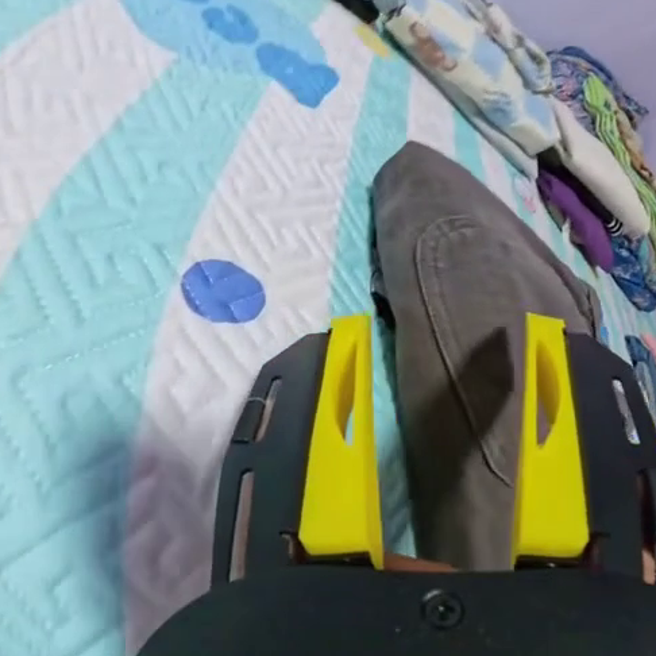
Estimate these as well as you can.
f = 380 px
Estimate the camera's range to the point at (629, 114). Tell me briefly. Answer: Maybe 1.302 meters.
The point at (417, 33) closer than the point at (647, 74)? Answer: Yep.
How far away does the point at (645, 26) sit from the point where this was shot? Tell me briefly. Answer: Close to 0.991 meters.
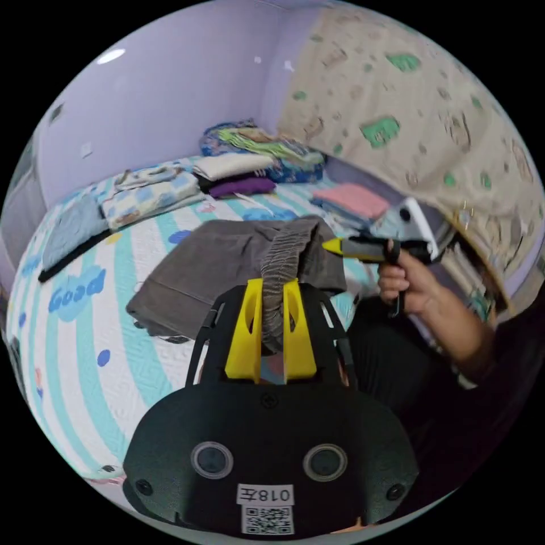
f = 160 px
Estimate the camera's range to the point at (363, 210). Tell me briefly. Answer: Maybe 0.749 meters.
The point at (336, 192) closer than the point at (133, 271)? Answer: Nope.
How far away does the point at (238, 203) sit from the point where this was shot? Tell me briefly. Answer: Close to 0.732 meters.
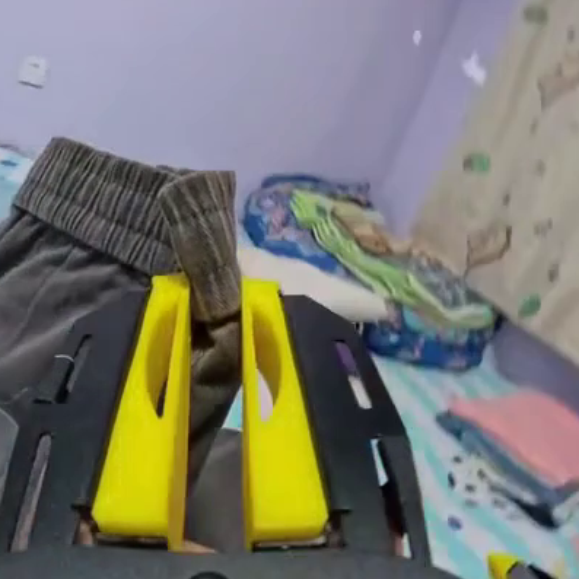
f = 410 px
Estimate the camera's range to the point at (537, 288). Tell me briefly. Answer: Maybe 1.367 meters.
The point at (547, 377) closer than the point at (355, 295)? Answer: Nope.
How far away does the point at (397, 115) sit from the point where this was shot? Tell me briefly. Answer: Close to 2.241 meters.
